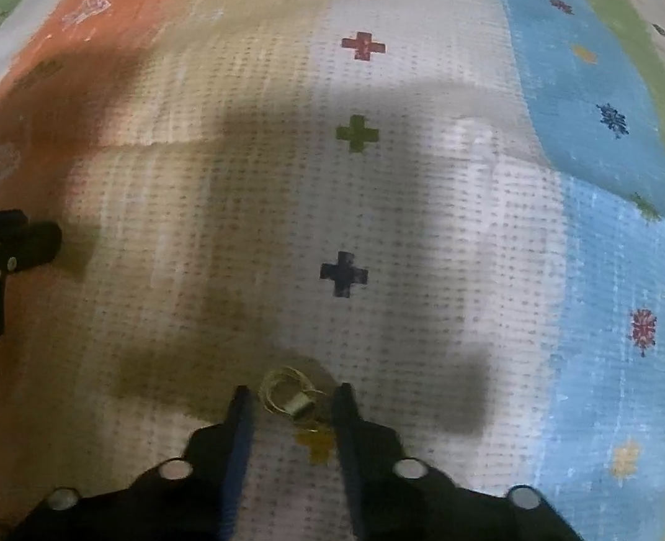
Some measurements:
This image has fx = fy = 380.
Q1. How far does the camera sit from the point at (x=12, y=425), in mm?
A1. 103 mm

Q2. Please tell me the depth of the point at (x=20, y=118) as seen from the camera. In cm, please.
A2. 14.4 cm

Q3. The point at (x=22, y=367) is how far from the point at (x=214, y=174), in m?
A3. 0.111 m

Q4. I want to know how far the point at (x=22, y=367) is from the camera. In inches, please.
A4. 4.4 in

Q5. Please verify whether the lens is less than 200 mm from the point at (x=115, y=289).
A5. yes

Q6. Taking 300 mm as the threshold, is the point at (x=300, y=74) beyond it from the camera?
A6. no

